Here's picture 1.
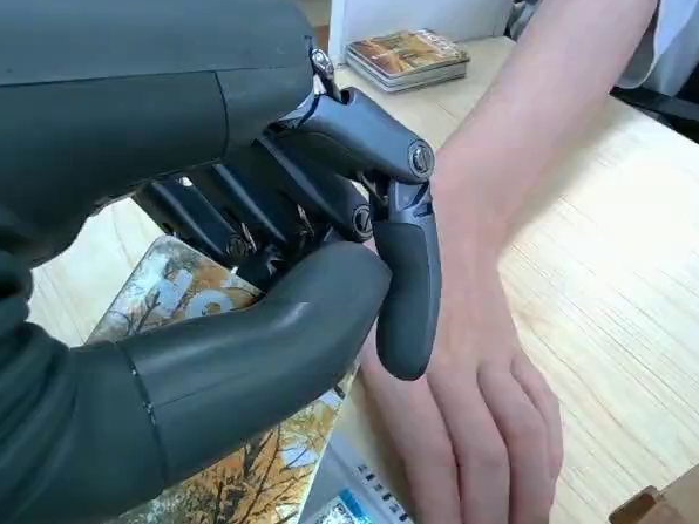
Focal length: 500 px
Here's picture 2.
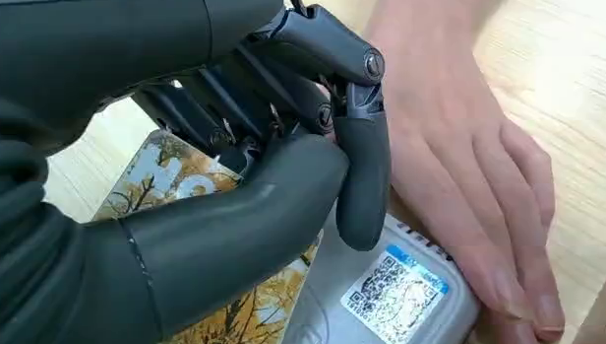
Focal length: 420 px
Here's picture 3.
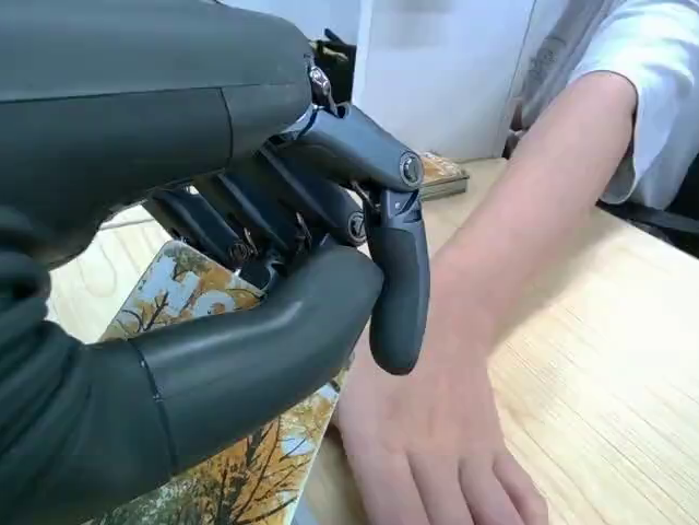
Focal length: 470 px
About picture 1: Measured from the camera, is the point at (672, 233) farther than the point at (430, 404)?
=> yes
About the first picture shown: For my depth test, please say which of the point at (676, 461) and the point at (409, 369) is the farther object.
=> the point at (676, 461)
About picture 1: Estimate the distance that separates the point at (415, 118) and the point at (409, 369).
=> 265 millimeters
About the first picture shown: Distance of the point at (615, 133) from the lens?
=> 381 millimeters
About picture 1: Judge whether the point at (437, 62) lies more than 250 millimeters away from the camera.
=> yes
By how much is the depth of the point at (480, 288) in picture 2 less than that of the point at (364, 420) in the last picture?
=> 65 millimeters
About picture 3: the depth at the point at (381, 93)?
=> 394 millimeters
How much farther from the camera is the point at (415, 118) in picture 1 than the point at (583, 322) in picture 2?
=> 226 millimeters
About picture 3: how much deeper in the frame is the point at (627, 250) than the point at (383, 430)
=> 193 millimeters
